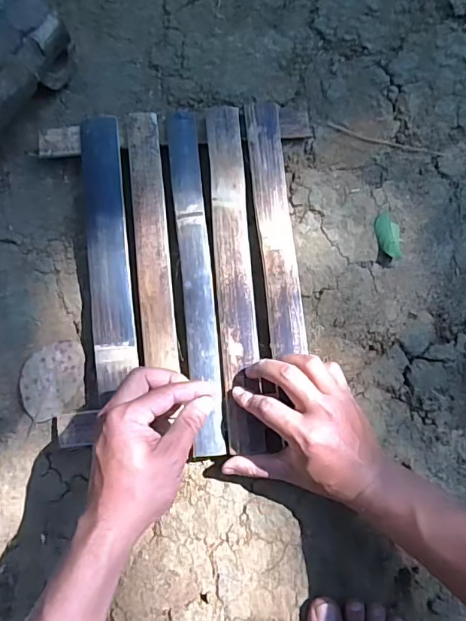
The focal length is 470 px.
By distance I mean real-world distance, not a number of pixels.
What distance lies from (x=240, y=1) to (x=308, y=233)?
0.300 meters

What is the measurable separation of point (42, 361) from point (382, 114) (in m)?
0.454

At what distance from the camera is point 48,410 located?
468 millimetres

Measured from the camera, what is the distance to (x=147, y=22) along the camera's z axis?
1.808 ft

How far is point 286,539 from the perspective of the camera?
17.56 inches

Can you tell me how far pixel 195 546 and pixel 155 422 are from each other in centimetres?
16.1

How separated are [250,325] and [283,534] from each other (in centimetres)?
20.2

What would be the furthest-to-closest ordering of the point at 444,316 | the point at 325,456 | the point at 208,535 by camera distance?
the point at 444,316 > the point at 208,535 > the point at 325,456

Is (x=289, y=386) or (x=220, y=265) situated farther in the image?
(x=220, y=265)

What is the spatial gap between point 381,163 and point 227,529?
41.4cm

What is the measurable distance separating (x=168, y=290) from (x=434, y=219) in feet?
0.968

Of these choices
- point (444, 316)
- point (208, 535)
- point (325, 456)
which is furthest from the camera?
point (444, 316)

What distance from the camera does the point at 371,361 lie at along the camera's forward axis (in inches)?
19.03

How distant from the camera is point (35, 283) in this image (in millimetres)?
490

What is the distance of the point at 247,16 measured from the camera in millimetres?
551

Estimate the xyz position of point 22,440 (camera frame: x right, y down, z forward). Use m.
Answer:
(-0.211, 0.130, 0.469)

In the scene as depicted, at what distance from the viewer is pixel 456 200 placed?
1.666ft

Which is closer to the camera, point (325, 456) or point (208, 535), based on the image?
point (325, 456)

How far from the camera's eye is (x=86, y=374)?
0.471 m

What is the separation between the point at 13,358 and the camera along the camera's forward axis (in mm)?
477

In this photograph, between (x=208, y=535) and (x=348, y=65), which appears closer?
(x=208, y=535)

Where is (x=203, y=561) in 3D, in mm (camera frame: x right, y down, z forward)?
(-28, 235, 437)

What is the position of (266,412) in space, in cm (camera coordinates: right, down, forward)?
(2.9, 8.8, 40.4)
